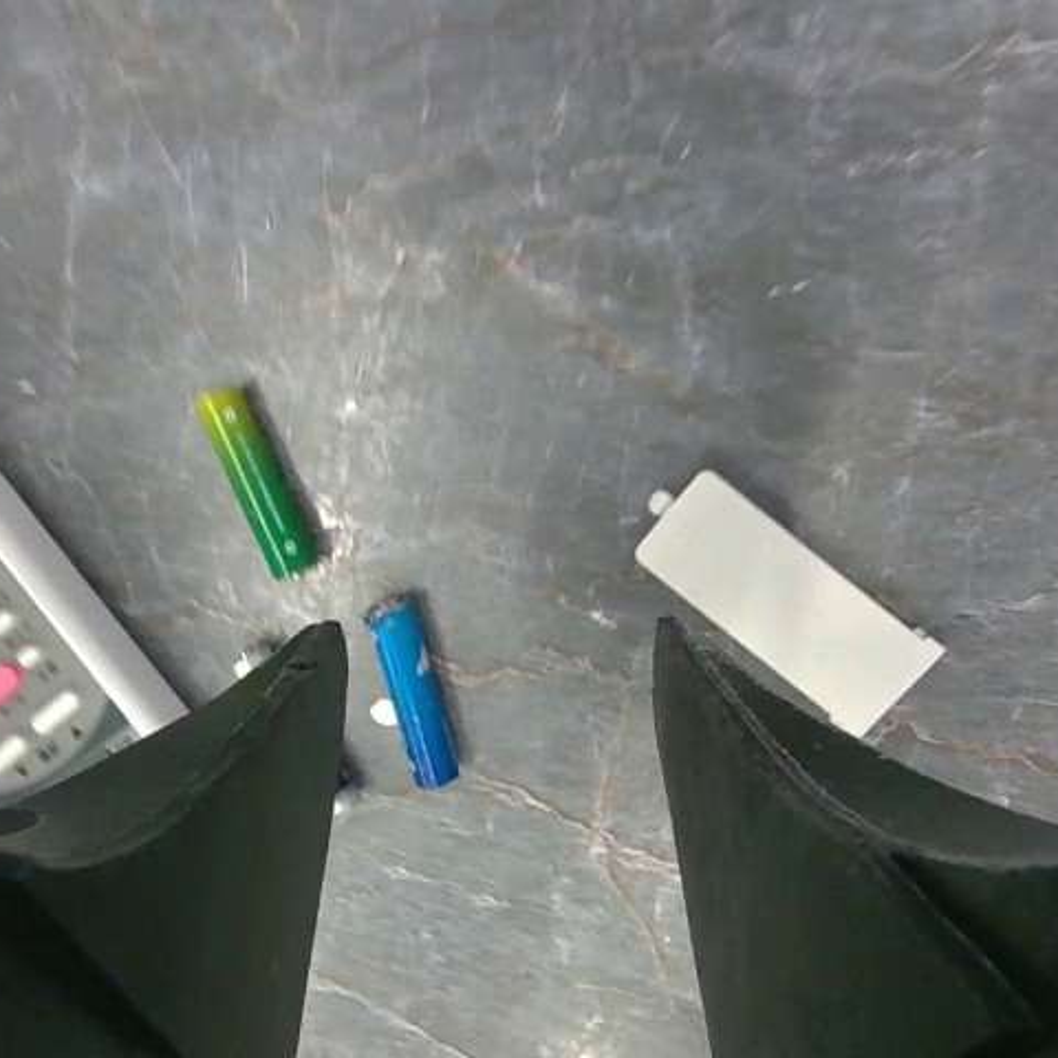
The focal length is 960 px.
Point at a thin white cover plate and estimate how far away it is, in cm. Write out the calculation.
Location: (787, 602)
Endpoints: (651, 508), (900, 698)
Span in pixels = √((900 − 651)² + (698 − 508)²) = 313 px
Real span ≈ 6.4 cm
Depth = focal length × real span / span in pixels = 960 × 6.4 / 313 = 19.6 cm
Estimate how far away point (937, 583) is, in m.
0.19
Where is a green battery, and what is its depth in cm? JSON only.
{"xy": [258, 477], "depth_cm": 20.5}
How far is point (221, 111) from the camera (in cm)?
19.9
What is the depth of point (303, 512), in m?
0.21
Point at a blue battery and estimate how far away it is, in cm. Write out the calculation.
Location: (411, 691)
Endpoints: (391, 601), (438, 785)
Span in pixels = √((438 − 391)² + (785 − 601)²) = 190 px
Real span ≈ 4.3 cm
Depth = focal length × real span / span in pixels = 960 × 4.3 / 190 = 21.7 cm
